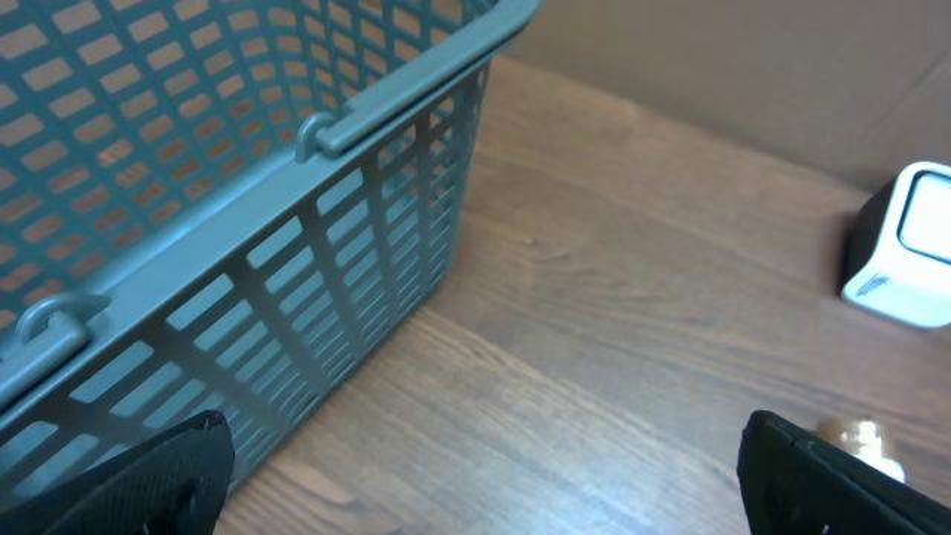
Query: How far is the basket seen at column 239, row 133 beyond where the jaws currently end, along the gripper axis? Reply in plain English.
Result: Around 15.2 inches forward.
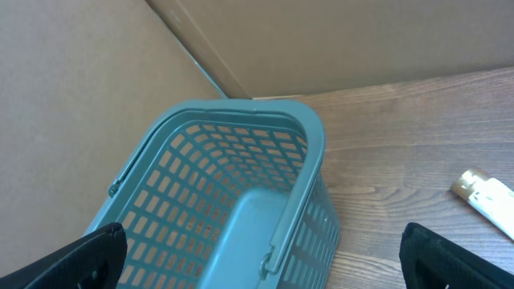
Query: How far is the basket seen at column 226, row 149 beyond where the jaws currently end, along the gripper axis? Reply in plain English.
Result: Around 13.5 inches forward.
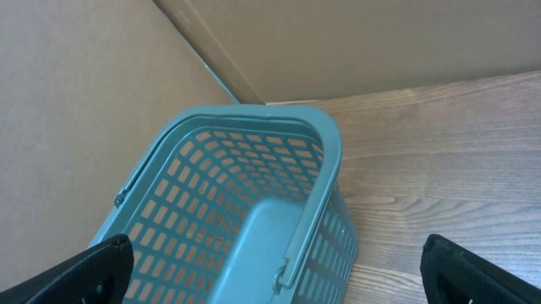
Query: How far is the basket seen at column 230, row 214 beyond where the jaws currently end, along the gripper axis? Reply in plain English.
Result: Around 13.8 inches forward.
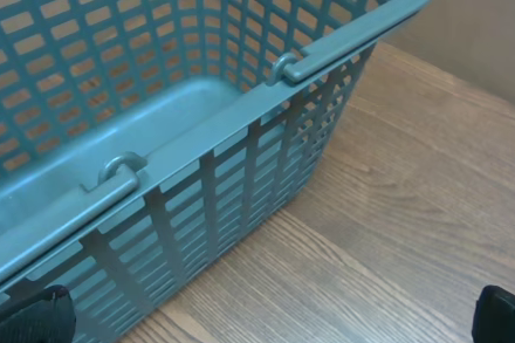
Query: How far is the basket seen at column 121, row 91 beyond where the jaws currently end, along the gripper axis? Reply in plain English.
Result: Around 15.2 inches forward.
